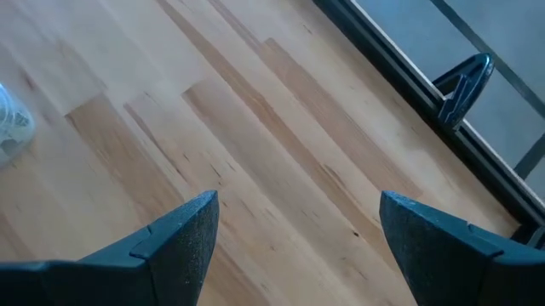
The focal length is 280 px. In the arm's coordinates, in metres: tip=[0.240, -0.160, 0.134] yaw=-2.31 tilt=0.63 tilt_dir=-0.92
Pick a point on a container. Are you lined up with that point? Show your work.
Container: at (18, 127)
Going straight down, the gripper lands at: (269, 215)
Offset right in the image ≈ -0.196 m
Offset up in the image ≈ 0.064 m
Image right, in the arm's axes = (cos(yaw), sin(yaw)) = (cos(-2.31), sin(-2.31)) = (-0.674, -0.739)
Image up, in the arm's axes = (-sin(yaw), cos(yaw)) = (0.739, -0.674)
Move = offset right × image right + offset up × image up = -0.196 × (-0.674, -0.739) + 0.064 × (0.739, -0.674) = (0.179, 0.102) m
New position = tip + move = (0.240, -0.160) + (0.179, 0.102) = (0.419, -0.058) m
Distance to move = √(0.179² + 0.102²) = 0.206 m
Lined up (within 0.02 m)? 0.206 ≥ 0.02, so no
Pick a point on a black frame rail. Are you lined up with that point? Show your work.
Black frame rail: at (496, 175)
Going straight down, the gripper lands at: (269, 215)
Offset right in the image ≈ 0.235 m
Offset up in the image ≈ 0.040 m
Image right, in the arm's axes = (cos(yaw), sin(yaw)) = (cos(-2.31), sin(-2.31)) = (-0.674, -0.739)
Image up, in the arm's axes = (-sin(yaw), cos(yaw)) = (0.739, -0.674)
Move = offset right × image right + offset up × image up = 0.235 × (-0.674, -0.739) + 0.040 × (0.739, -0.674) = (-0.129, -0.201) m
New position = tip + move = (0.240, -0.160) + (-0.129, -0.201) = (0.111, -0.361) m
Distance to move = √((-0.129)² + (-0.201)²) = 0.239 m
Lined up (within 0.02 m)? 0.239 ≥ 0.02, so no
